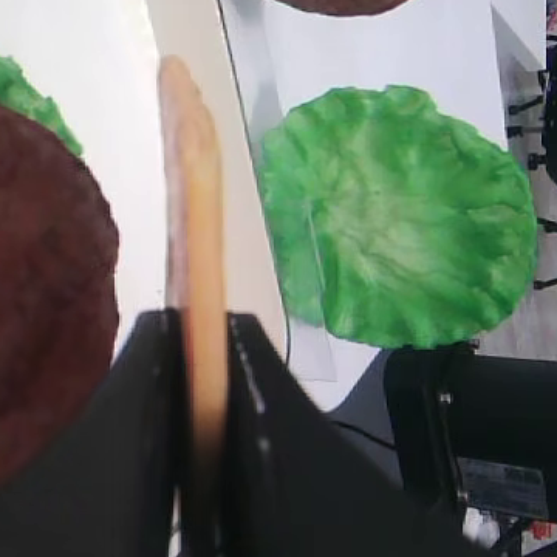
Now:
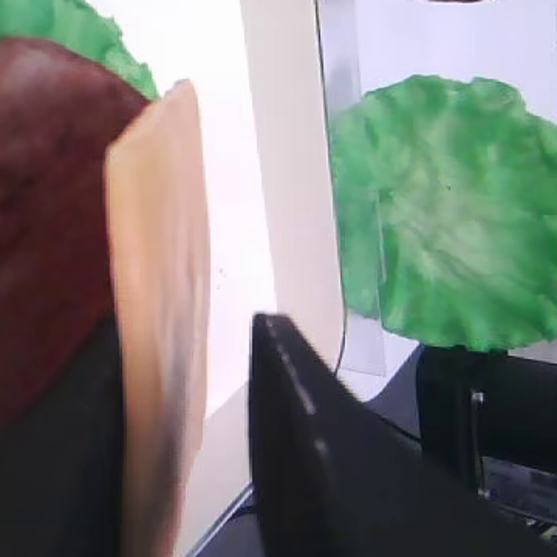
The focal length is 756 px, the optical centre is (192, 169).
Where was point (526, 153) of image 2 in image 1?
[444, 152]
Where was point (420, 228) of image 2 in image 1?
[355, 234]
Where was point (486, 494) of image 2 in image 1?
[465, 495]
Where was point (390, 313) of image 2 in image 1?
[338, 319]
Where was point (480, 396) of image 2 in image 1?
[447, 398]
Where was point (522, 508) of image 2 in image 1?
[501, 505]
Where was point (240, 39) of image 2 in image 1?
[158, 68]
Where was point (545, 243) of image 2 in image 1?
[472, 237]
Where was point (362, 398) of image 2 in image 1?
[323, 407]
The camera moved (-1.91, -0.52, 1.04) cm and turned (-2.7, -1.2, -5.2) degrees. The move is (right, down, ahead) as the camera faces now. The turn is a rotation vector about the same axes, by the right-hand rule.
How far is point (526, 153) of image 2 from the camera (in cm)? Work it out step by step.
In image 1: (444, 152)
Lens distortion: small
With the camera's turn undone = (444, 152) rotated by (2.7, 1.2, 5.2) degrees = (464, 140)
Shift in x = 464 - 526 = -62 px
Pixels from centre = 464 - 192 = 272 px
Depth = (focal length × move right - pixels from centre × move ahead) / shift = (756 × (-1.91) - 272 × 1.04) / (-62) = (-1443.96 - 282.88) / (-62) = -1726.84 / (-62) = 27.9 cm
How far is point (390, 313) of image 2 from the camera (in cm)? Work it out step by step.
In image 1: (338, 319)
Lens distortion: small
With the camera's turn undone = (338, 319) rotated by (2.7, 1.2, 5.2) degrees = (341, 296)
Shift in x = 341 - 390 = -49 px
Pixels from centre = 341 - 192 = 149 px
Depth = (focal length × move right - pixels from centre × move ahead) / shift = (756 × (-1.91) - 149 × 1.04) / (-49) = (-1443.96 - 154.96) / (-49) = -1598.92 / (-49) = 32.6 cm
